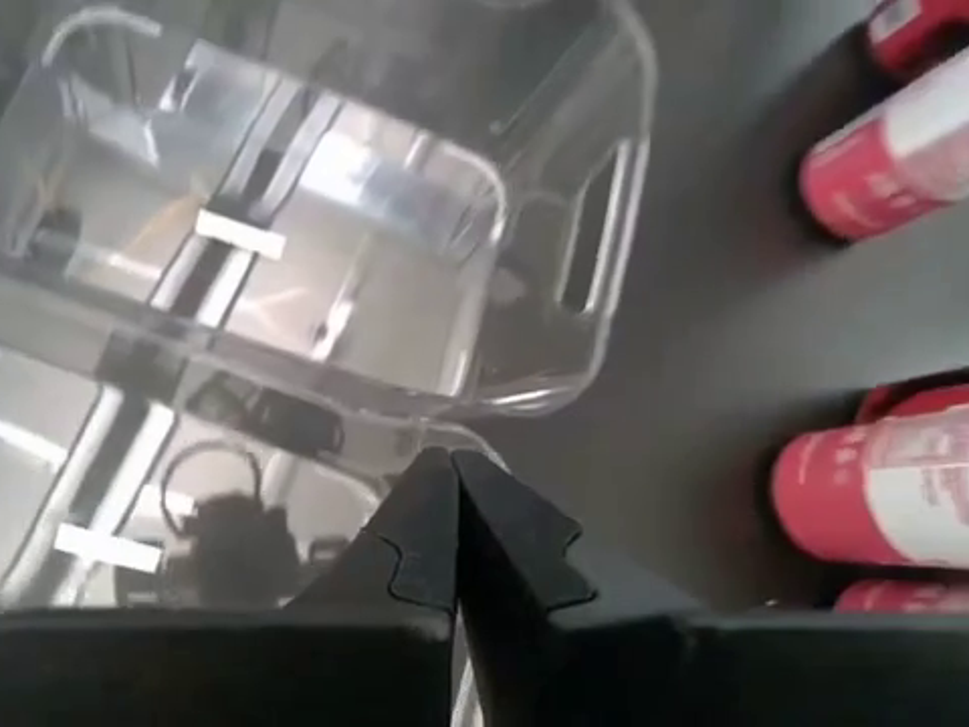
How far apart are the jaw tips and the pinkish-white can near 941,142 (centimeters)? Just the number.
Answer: 34.6
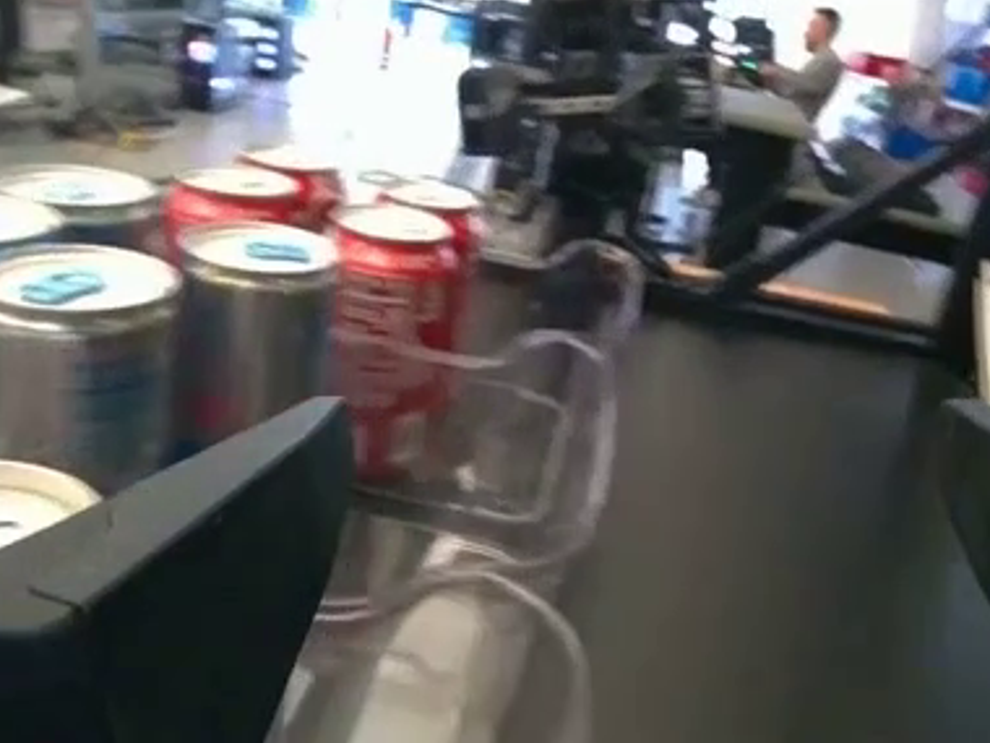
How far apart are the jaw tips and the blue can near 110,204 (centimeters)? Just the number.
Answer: 28.7
